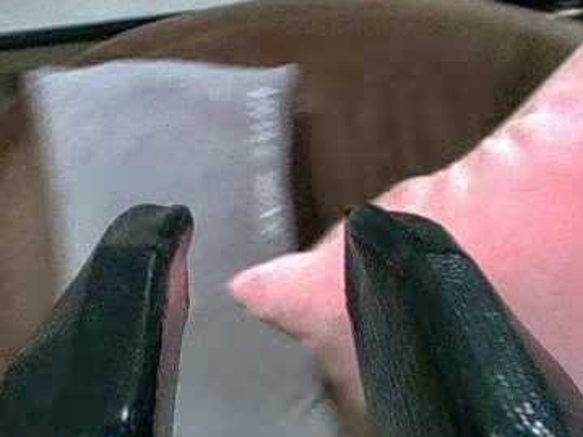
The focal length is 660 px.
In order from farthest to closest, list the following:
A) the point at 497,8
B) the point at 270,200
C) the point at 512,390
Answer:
the point at 497,8, the point at 270,200, the point at 512,390

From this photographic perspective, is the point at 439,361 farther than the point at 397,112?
No

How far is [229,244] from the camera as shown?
59.6cm

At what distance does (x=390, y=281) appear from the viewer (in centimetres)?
8.3

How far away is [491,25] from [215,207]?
16.45 inches

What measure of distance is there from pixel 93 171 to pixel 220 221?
4.94 inches

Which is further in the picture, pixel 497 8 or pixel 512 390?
pixel 497 8

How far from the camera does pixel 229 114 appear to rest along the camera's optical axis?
0.622 m

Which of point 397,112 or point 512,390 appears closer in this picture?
point 512,390

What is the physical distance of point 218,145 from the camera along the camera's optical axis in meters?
0.609

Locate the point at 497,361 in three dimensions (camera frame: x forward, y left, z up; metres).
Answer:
(0.067, -0.019, -0.014)

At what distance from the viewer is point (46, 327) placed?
0.070 metres

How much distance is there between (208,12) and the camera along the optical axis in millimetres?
803

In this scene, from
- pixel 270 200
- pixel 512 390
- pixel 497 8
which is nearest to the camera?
pixel 512 390

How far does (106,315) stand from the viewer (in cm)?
6.7

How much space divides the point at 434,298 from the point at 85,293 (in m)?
0.038

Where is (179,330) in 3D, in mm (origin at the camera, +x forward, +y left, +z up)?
(85, 14, -14)

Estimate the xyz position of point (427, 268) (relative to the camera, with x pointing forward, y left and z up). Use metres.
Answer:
(0.079, -0.016, -0.006)

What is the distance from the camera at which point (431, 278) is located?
0.077m

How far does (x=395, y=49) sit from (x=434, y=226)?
2.382 ft

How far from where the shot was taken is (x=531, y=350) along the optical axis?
0.228 ft
